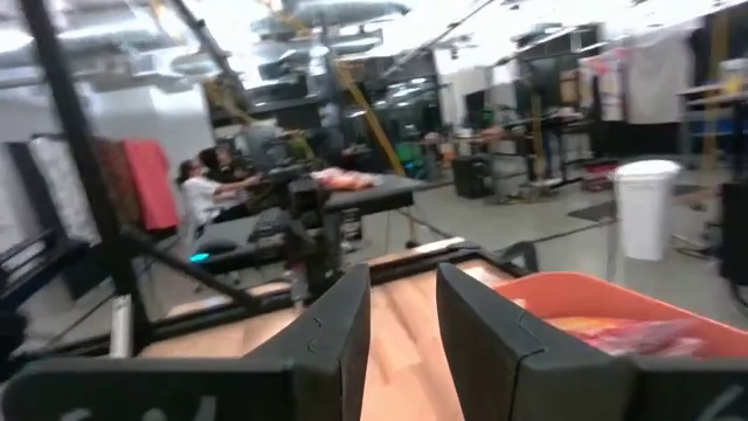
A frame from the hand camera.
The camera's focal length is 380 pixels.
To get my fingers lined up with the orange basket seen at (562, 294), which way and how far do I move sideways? right: 21.6 centimetres
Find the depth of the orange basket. approximately 44.7 centimetres
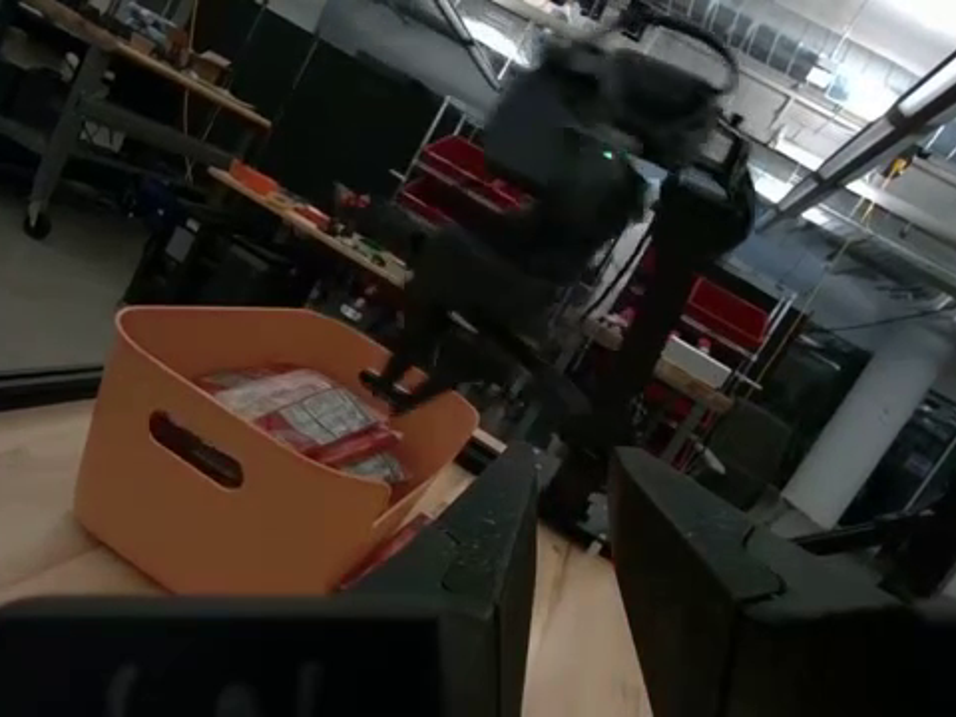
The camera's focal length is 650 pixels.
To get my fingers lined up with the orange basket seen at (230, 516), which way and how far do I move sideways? left: 16.3 centimetres
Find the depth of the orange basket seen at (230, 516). approximately 33.7 centimetres
